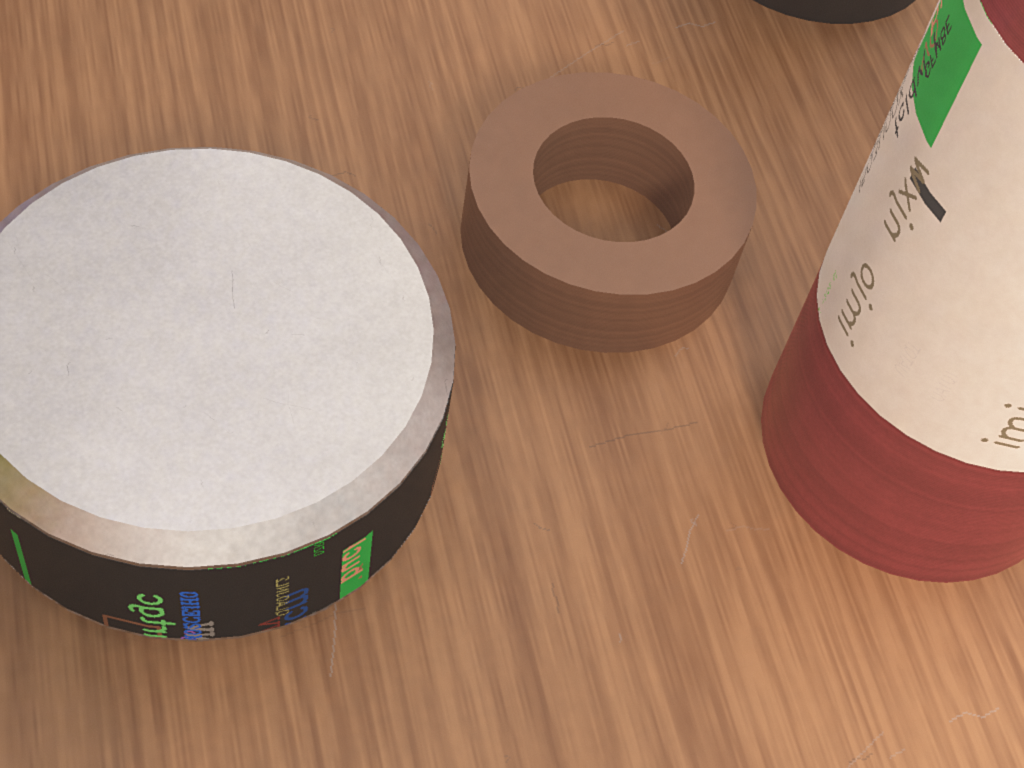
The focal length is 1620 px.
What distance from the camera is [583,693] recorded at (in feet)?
0.909

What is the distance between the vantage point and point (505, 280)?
31.2cm

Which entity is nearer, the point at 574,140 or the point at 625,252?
the point at 625,252

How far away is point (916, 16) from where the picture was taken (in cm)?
38.2

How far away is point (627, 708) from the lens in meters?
0.276

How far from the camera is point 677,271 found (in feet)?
1.005

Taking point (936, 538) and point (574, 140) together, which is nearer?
point (936, 538)

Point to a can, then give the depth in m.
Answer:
(214, 391), 0.261 m

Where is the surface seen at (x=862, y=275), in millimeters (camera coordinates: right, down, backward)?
(56, -17, -258)

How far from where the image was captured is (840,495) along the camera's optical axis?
11.35 inches

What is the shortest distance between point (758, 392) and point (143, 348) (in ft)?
0.395

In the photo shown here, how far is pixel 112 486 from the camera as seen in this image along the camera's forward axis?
0.817ft

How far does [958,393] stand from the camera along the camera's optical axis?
25.2 cm

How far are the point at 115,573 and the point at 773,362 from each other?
13.7 centimetres

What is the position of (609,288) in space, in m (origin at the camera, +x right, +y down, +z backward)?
(0.018, -0.018, -0.302)

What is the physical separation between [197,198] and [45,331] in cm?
3.7

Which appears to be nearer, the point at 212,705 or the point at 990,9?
the point at 990,9

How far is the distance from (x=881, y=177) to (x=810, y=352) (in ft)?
0.141
